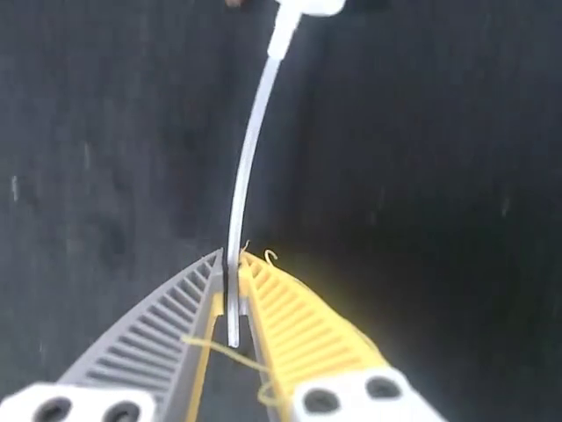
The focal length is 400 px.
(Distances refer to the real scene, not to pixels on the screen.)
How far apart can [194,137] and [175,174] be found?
0.014 m

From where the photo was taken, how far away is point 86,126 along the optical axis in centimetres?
13.7

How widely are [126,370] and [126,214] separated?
6.9cm

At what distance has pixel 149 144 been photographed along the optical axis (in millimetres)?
135

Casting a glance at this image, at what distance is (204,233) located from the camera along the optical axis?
138mm

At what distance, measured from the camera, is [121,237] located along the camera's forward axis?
5.60 inches

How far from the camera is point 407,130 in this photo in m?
0.125

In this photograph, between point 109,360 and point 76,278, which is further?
point 76,278

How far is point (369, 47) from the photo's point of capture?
0.402 ft

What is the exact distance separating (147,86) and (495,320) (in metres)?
0.139

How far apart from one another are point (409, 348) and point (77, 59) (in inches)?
5.85

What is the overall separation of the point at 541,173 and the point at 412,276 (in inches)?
1.98

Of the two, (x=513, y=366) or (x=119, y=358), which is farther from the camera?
(x=513, y=366)

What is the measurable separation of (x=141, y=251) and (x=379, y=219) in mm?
83

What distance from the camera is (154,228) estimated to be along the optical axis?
0.459ft

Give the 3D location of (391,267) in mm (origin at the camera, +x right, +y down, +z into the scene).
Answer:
(41, 21, 134)

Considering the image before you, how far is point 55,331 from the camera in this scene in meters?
0.152

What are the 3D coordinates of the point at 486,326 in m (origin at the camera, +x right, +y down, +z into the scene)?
(0.072, 0.040, 0.134)

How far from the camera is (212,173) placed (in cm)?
13.5

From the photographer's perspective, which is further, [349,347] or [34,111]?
[34,111]

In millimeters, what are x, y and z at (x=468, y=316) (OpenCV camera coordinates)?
(66, 37, 134)
